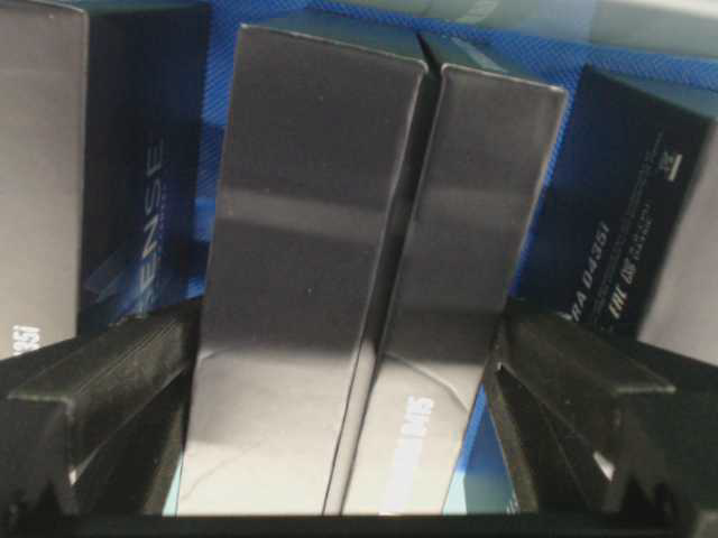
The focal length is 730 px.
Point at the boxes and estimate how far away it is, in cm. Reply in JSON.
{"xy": [371, 280], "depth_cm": 12.9}
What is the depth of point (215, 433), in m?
0.144
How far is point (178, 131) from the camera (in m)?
0.189
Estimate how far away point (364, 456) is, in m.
0.144
